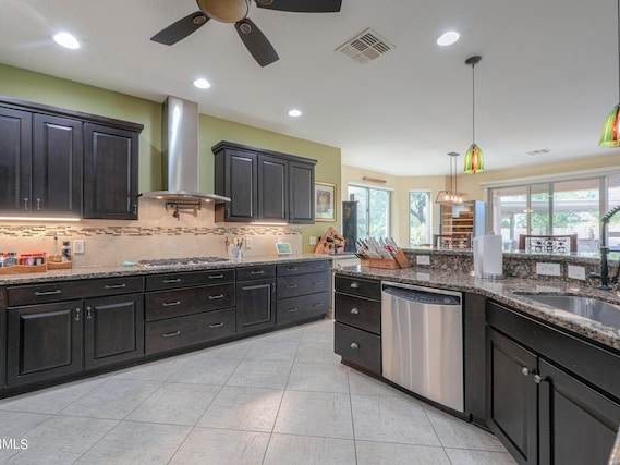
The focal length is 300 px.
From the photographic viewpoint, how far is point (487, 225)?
24.3 feet

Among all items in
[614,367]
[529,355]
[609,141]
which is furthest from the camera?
[609,141]

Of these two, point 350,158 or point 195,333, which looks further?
point 350,158

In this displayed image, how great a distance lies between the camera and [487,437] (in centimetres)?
184

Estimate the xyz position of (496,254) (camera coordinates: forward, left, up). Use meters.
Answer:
(2.21, -1.34, -0.16)

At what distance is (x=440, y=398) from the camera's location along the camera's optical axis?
80.0 inches

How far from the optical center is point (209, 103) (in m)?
3.44

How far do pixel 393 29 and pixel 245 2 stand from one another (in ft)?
3.84

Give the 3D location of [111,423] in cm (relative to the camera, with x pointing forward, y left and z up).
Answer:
(187, 128, -123)

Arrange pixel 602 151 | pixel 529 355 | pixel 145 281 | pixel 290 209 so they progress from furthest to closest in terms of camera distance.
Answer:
pixel 602 151
pixel 290 209
pixel 145 281
pixel 529 355

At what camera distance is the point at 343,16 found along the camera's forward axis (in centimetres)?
207

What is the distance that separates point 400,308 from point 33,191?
3.15 meters

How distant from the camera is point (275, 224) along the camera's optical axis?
4377mm

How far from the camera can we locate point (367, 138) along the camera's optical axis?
4857 mm

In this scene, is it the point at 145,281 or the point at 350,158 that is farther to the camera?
the point at 350,158

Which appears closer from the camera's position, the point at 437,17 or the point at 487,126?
the point at 437,17

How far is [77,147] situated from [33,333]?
161 centimetres

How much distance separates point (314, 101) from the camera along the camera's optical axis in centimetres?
345

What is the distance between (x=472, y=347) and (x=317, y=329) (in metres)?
2.17

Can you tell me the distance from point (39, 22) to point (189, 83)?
114 cm

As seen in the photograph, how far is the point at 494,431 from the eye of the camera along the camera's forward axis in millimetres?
1791

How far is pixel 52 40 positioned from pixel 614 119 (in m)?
4.11

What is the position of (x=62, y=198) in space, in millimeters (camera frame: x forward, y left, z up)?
(2569, 2205, 302)
